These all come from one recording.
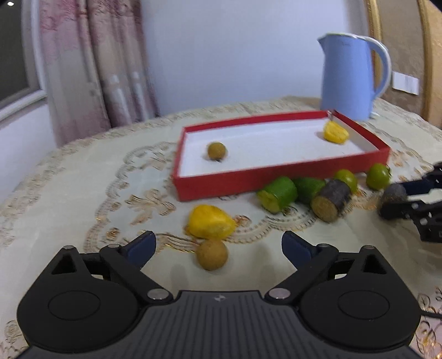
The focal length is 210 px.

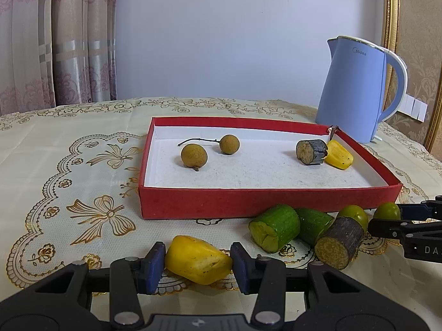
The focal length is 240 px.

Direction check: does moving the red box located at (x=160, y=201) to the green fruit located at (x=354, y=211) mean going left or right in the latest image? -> Right.
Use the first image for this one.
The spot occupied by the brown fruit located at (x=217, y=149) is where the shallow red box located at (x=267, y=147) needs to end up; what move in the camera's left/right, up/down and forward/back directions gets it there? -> 3.3 inches to the left, 0.4 inches down and 1.2 inches back.
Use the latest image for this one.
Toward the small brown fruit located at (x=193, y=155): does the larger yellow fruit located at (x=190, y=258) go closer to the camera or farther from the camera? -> Farther.
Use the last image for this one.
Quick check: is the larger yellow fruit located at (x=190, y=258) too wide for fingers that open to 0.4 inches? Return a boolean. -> True
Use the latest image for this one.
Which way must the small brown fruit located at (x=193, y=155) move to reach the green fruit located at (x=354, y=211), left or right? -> Right.
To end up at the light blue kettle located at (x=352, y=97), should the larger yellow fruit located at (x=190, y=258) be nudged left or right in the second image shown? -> Right.
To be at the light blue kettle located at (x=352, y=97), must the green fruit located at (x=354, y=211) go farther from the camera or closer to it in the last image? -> Farther.
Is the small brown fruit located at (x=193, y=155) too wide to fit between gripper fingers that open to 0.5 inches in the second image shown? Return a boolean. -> True
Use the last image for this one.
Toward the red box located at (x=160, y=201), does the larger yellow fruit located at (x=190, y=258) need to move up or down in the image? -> Up.
